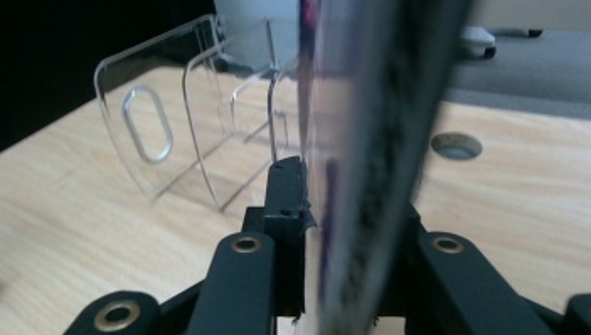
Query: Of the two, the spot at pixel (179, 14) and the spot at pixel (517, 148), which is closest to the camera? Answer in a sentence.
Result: Measured from the camera, the closer of the spot at pixel (179, 14) and the spot at pixel (517, 148) is the spot at pixel (517, 148).
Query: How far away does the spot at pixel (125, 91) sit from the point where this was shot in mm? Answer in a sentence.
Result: In this image, the depth of the spot at pixel (125, 91) is roughly 317 millimeters.
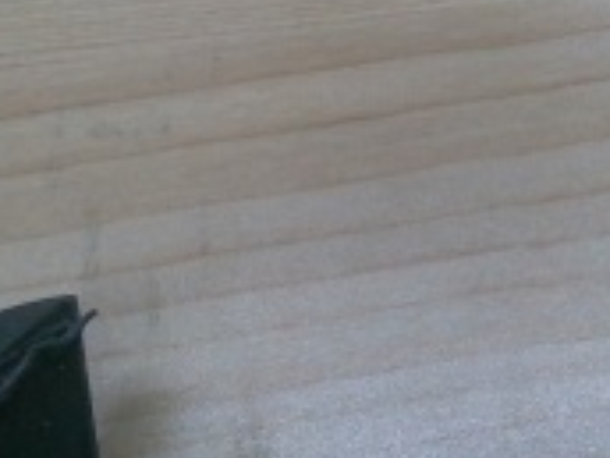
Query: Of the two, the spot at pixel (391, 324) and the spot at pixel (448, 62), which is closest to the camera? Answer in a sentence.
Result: Measured from the camera, the closer of the spot at pixel (391, 324) and the spot at pixel (448, 62) is the spot at pixel (391, 324).
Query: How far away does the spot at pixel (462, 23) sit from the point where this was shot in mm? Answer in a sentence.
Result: In this image, the depth of the spot at pixel (462, 23) is roughly 128 millimeters.
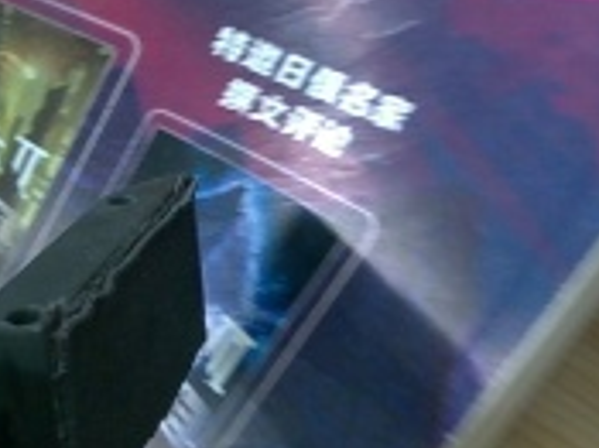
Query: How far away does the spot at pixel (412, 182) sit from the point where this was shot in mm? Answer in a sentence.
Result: In this image, the depth of the spot at pixel (412, 182) is roughly 111 millimeters.
